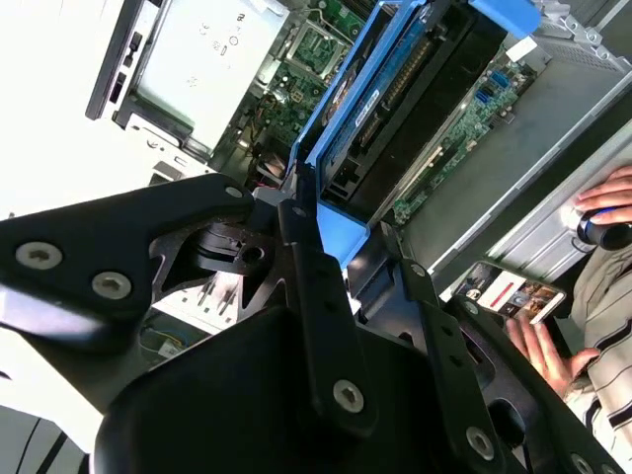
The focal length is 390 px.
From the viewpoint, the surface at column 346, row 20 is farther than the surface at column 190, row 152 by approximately 7cm.
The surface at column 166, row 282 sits 10cm from the camera.
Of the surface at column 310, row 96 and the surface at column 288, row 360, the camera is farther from the surface at column 310, row 96.
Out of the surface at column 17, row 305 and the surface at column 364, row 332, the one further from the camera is the surface at column 364, row 332.
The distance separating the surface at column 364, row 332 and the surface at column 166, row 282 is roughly 5cm.
